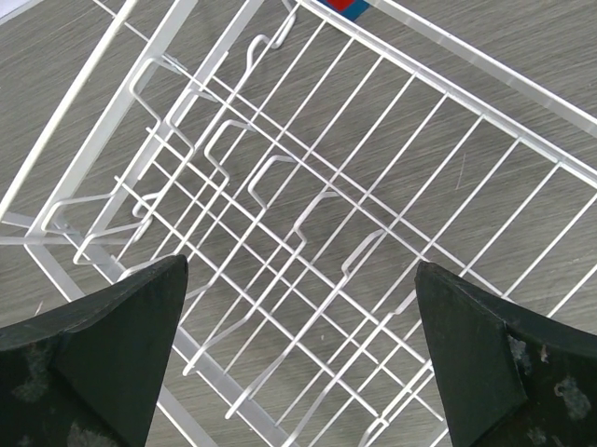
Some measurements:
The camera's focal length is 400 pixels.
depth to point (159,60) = 27cm
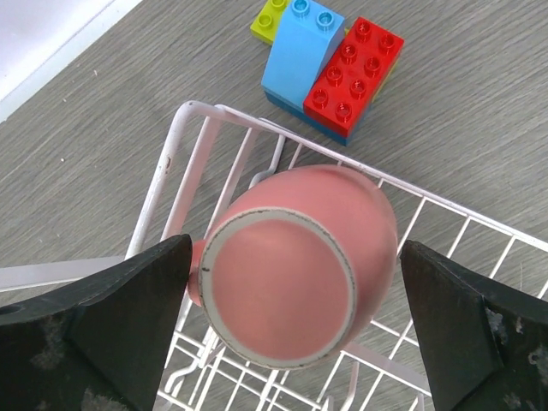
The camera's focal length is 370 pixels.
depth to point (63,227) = 34cm
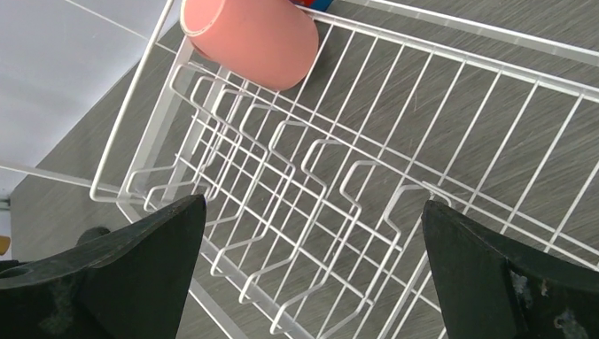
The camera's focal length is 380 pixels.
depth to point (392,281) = 32cm
